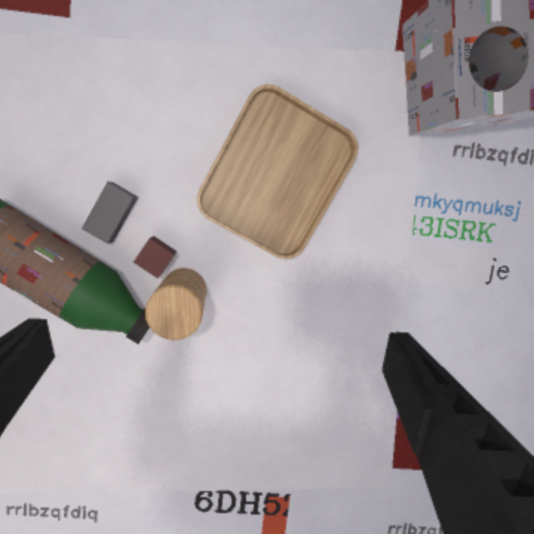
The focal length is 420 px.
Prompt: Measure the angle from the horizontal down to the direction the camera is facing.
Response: 79°

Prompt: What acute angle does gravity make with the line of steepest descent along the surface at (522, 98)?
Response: 90°

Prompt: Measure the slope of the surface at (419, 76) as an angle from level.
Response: 90°

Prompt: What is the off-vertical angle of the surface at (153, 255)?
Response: 90°

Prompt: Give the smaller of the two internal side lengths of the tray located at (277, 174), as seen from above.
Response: 4.0in

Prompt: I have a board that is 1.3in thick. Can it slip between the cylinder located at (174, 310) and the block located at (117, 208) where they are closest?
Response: yes

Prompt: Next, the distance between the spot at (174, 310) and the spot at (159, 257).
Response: 2.7in

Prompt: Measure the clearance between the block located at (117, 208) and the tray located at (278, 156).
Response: 2.1in

